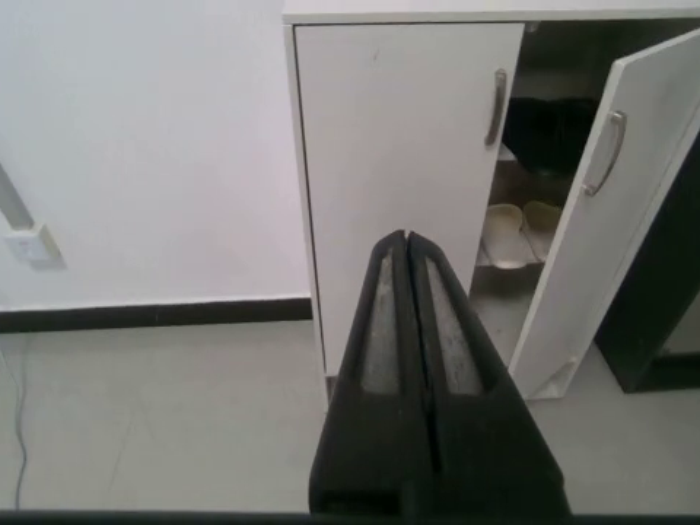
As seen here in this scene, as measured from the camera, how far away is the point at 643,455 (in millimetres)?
899

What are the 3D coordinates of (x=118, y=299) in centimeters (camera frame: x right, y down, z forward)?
(-51.1, 8.2, 107.4)

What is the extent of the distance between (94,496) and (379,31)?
0.898m

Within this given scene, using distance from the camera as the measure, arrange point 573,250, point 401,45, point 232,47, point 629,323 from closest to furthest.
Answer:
point 401,45 < point 573,250 < point 232,47 < point 629,323

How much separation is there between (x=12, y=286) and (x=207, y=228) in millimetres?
457

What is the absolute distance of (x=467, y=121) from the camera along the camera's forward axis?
0.543 meters

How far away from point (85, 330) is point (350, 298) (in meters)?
0.738

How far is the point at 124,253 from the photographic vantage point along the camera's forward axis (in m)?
0.988

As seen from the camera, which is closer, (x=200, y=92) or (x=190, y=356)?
(x=200, y=92)

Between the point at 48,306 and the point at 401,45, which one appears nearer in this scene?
the point at 401,45

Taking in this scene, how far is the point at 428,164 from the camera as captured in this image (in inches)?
22.65

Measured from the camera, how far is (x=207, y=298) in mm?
1085

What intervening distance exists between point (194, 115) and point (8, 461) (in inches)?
29.07

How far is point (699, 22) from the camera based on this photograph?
1.737 ft

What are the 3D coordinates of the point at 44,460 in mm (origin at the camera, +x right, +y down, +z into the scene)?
(-575, 373, 913)

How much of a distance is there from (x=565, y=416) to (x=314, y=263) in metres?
0.655

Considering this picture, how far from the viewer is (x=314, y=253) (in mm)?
645

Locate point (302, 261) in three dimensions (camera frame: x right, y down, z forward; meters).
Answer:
(-0.100, -0.001, 1.023)

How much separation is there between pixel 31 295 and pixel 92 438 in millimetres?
348

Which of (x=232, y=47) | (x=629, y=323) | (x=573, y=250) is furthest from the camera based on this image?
(x=629, y=323)

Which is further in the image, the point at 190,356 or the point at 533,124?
the point at 190,356

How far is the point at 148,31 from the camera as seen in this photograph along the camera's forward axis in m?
0.718

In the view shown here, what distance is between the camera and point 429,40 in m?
0.478
